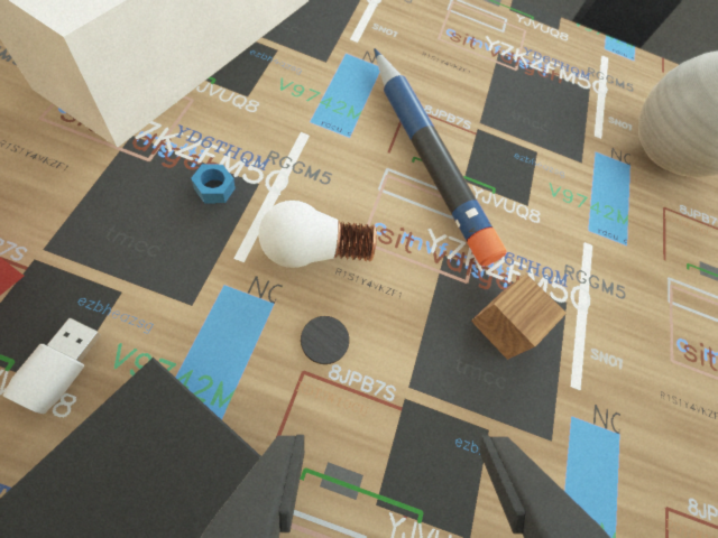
Q: What's nearer the camera in this picture, the coin seen at (324, 340) or the marker seen at (441, 166)?
A: coin
Q: State how much farther from the camera the ball seen at (683, 119) is than the plug seen at (52, 368). Report lengths in cm. Leave out the unit.
A: 7.3
Q: Hey, which is nearer the camera, the nut seen at (211, 175) or the spot at pixel (574, 50)?
A: nut seen at (211, 175)
Q: The marker seen at (441, 166) from the coin seen at (324, 340), distance, in cm? Leave out the unit.
A: 10.6
Q: Which one is closer to the lens, the block seen at (518, 317) or the spot at pixel (322, 176), in this image?
A: block seen at (518, 317)
Q: Find the distance between the bulb seen at (312, 235) and the camera. Report lengths in cm. Leave out the unit.
A: 17.5
